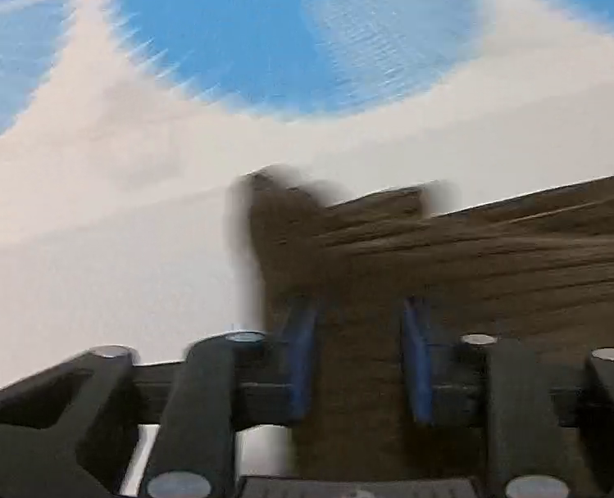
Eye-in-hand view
Can you tell how far the surface at (246, 27) is from the camera, in centimetres? Answer: 34.1
Can you tell how far the surface at (195, 155) is from the camera, in centimetres? Answer: 29.2
Can you tell how far the surface at (120, 8) is from the camera, in centimetres? Answer: 34.4
Can you tell how far the surface at (78, 181) is from the camera, in centimetres? Answer: 27.9
Can you tell how far the surface at (202, 306) is from the camera, in centimetres? Answer: 25.2
Can you tell how far the surface at (79, 46) is from the camera, in centimetres? Answer: 32.5
So how far away from us is the surface at (535, 87) in this picture, in centimetres? Answer: 33.4
